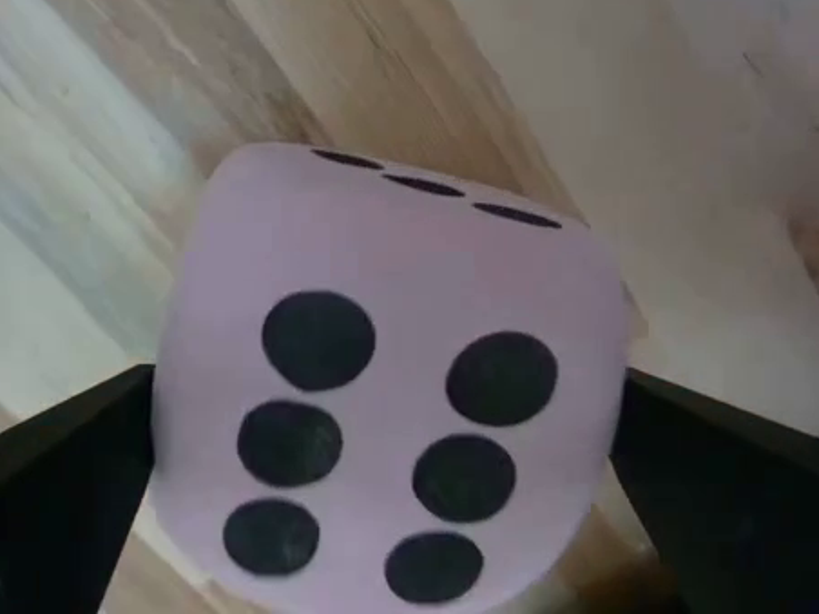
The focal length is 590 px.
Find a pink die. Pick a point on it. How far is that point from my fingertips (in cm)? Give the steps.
Where the fingertips would meet: pixel (388, 396), depth ~ 11.0 cm
Pink die: pixel (394, 379), depth ~ 8.8 cm
Ahead = object depth - fingertip depth = 8.8 - 11.0 = -2.2 cm
Right of the fingertips ~ -0.1 cm
Down from the fingertips ~ -0.6 cm
Straight-line distance = sqrt(ahead**2 + right**2 + down**2) = sqrt((-2.2)**2 + (-0.1)**2 + (-0.6)**2) = 2.3 cm
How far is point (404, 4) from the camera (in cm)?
14.2
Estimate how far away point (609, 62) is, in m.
0.15
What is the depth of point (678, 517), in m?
0.09
